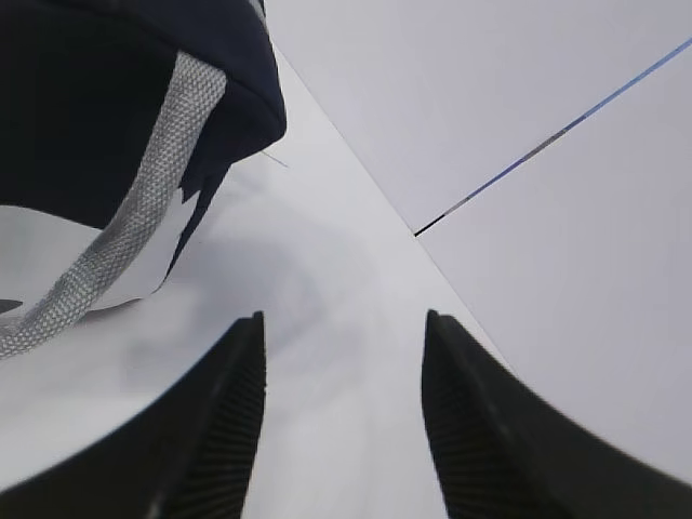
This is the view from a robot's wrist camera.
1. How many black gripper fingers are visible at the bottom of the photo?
Two
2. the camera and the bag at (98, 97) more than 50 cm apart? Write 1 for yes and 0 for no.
0
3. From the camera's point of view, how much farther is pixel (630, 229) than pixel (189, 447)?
~38.2 cm
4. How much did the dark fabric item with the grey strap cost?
Can't tell from the photo
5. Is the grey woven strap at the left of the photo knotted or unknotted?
Unknotted
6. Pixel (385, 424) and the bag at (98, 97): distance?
~33.6 cm
